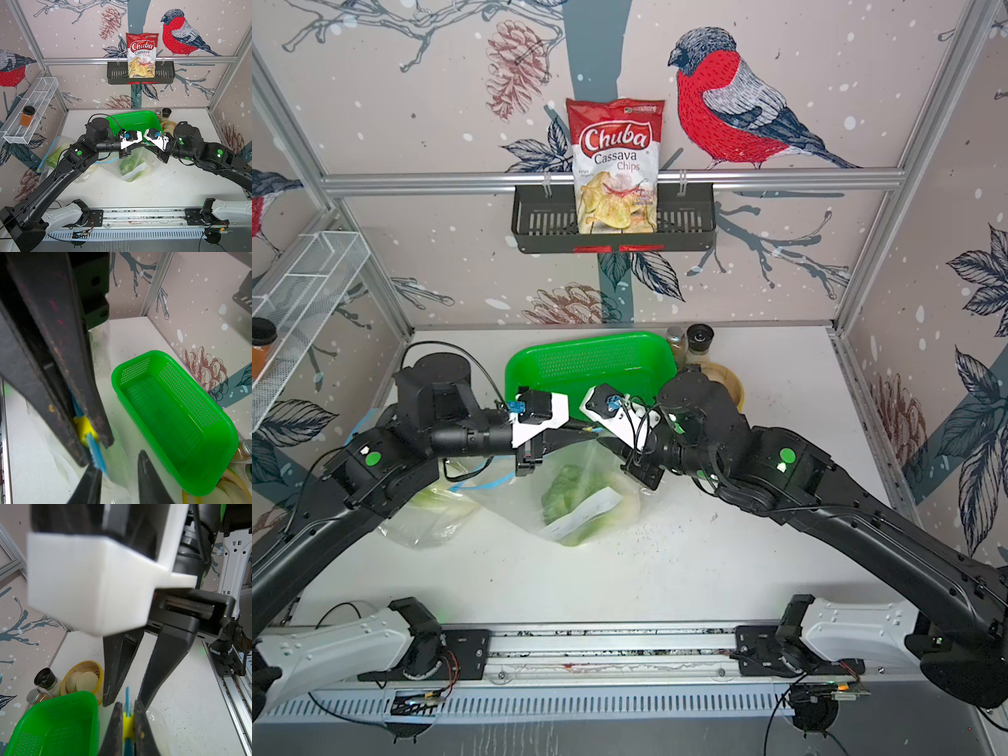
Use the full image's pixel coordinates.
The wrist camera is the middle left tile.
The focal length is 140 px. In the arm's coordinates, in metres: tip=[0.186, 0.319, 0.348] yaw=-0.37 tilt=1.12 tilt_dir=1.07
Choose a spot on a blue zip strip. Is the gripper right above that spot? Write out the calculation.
Blue zip strip: pixel (97, 457)
Going straight down, the gripper lands at: (86, 480)
Offset right in the picture ≈ -0.018 m, ignoring height (the point only appears right of the landing spot because of the viewpoint)
Offset up in the picture ≈ -0.005 m, ignoring height (the point only appears above the landing spot because of the viewpoint)
Picture right, in the arm's axes = (cos(yaw), sin(yaw)) = (cos(-0.37), sin(-0.37)) = (0.932, -0.362)
Picture up, in the arm's axes = (-sin(yaw), cos(yaw)) = (0.362, 0.932)
Move = offset right * picture right + offset up * picture up = -0.018 * (0.932, -0.362) + (-0.005) * (0.362, 0.932) = (-0.019, 0.002) m
New position = tip + move = (0.186, 0.319) + (-0.019, 0.002) = (0.167, 0.321) m
Length of the move = sqrt((-0.019)^2 + 0.002^2) = 0.019 m
Lined up (within 0.02 m)? 0.019 < 0.02, so yes
